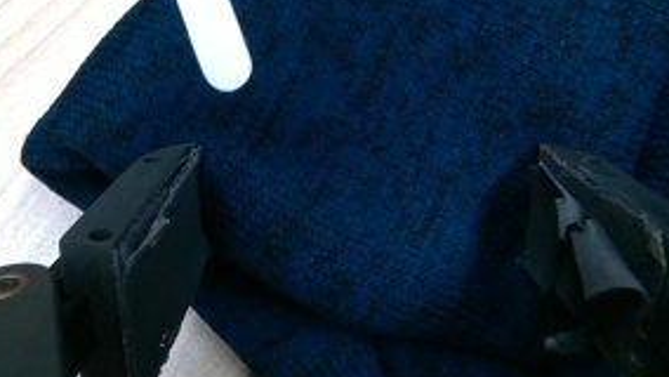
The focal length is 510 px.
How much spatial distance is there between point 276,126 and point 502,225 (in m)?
0.051

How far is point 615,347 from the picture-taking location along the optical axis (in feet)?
0.241

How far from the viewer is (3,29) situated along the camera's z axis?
135mm

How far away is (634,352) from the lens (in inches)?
2.73

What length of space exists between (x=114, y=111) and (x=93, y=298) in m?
0.045

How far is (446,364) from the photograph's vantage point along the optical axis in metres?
0.096

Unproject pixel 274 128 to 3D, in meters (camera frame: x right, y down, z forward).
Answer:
(-0.013, -0.013, 0.113)

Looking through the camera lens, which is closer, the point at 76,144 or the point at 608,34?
the point at 76,144

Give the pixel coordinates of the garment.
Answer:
(434, 107)

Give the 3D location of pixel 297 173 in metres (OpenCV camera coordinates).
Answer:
(-0.007, -0.003, 0.102)

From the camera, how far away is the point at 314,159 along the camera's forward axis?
0.116m

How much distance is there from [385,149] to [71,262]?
0.236ft

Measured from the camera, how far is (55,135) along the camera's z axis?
9.7 cm

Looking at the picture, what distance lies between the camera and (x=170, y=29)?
10.3cm

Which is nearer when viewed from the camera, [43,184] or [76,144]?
[76,144]

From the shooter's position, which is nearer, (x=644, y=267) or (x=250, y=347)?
(x=644, y=267)

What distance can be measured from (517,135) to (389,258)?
0.039 meters

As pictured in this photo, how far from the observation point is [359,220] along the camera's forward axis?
9.6cm
